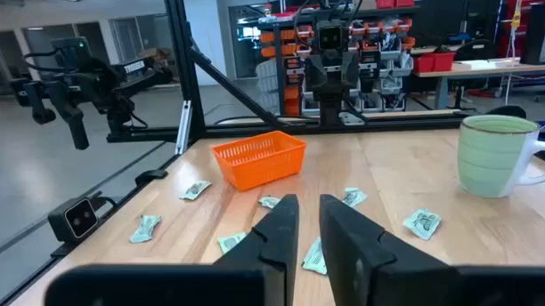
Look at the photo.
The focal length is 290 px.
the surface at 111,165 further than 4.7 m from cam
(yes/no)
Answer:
No.
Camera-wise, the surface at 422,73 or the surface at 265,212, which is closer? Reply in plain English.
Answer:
The surface at 265,212 is closer.
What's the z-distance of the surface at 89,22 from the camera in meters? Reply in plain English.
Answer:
It's roughly 4.26 m from the lens.
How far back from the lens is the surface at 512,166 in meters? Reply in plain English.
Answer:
0.37 m from the camera.
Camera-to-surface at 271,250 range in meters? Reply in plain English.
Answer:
Around 0.06 m.
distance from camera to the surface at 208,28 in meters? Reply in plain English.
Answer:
Its depth is about 4.66 m.
